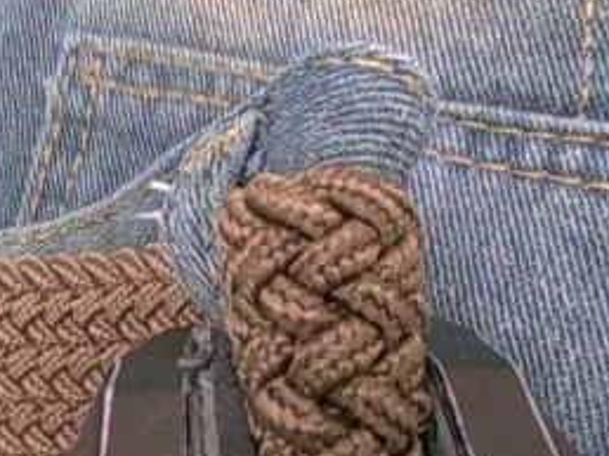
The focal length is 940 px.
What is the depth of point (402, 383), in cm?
7.3
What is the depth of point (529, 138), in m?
0.113
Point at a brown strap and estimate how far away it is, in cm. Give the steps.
Position in the image: (326, 294)
Opposite edges: (250, 408), (427, 395)
Apparent size = sqrt((427 - 250)^2 + (408 - 395)^2) = 177 px
Actual size ≈ 1.4 cm
Distance = focal length * actual size / apparent size = 940 * 1.4 / 177 = 7.4 cm
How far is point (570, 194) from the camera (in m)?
0.109
